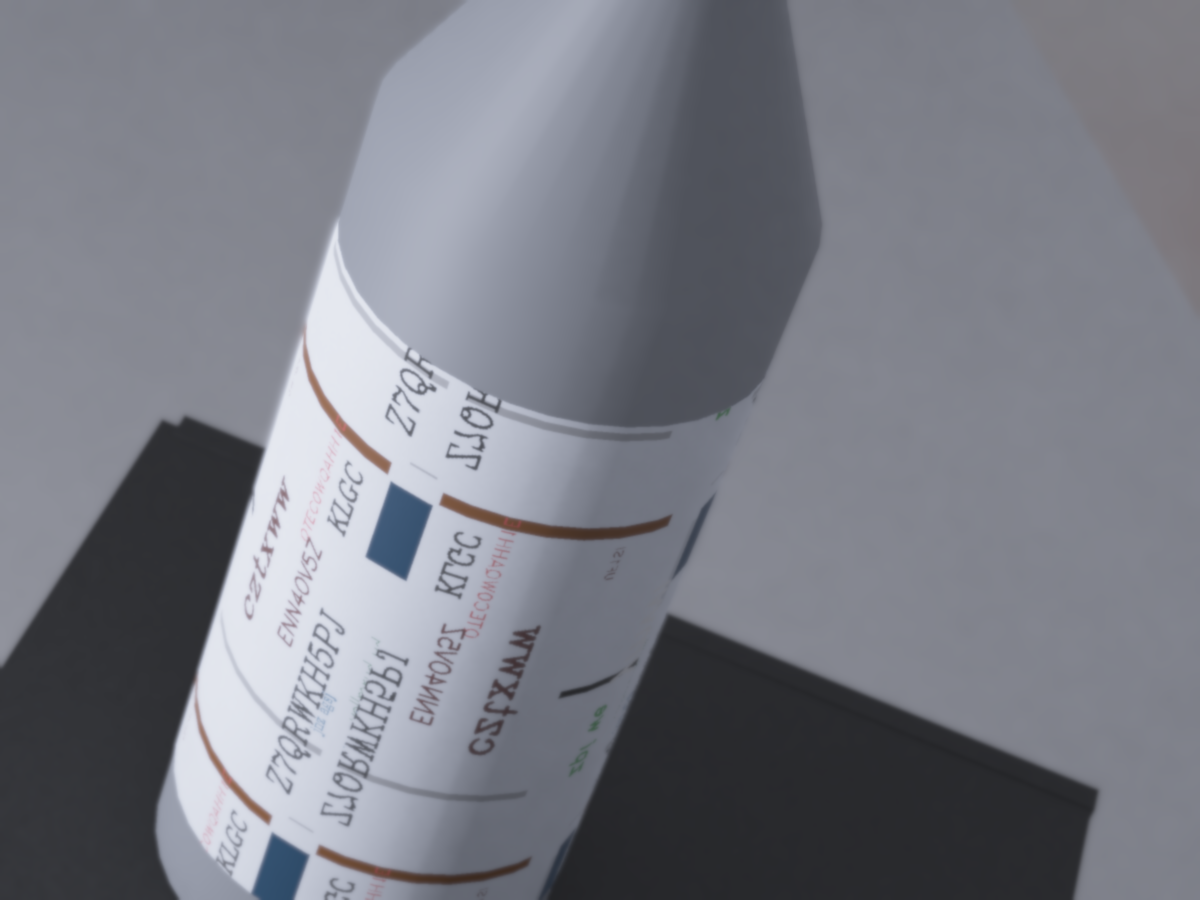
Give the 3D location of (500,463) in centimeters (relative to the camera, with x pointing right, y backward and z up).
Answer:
(-1.4, -48.6, -0.2)

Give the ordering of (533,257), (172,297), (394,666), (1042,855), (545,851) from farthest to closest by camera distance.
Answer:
1. (172,297)
2. (1042,855)
3. (545,851)
4. (394,666)
5. (533,257)

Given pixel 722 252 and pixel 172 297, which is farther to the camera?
pixel 172 297

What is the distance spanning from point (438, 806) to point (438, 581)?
46 millimetres

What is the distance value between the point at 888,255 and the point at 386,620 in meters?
0.90

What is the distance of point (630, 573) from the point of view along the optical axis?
50.7cm

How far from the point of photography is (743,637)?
1171 mm

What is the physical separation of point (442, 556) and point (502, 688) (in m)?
0.03

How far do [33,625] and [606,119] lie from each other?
0.628ft

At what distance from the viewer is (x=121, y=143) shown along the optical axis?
128.6cm

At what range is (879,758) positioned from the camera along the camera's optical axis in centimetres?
64.4

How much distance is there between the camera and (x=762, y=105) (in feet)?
1.54

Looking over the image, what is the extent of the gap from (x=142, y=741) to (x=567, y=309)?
160mm

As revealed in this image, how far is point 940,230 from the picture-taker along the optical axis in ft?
4.63

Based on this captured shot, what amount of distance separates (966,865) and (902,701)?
0.54 metres

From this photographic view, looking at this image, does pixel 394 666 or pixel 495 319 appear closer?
pixel 495 319

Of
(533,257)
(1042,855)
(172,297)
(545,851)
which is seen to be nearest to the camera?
(533,257)

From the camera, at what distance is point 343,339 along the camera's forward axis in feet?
1.62

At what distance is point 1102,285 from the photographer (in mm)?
1418

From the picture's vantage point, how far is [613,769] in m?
0.62

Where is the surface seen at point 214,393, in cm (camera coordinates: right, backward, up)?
(-13.7, -118.8, 2.0)

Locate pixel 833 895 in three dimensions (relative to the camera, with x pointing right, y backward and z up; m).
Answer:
(0.043, -0.612, -0.081)
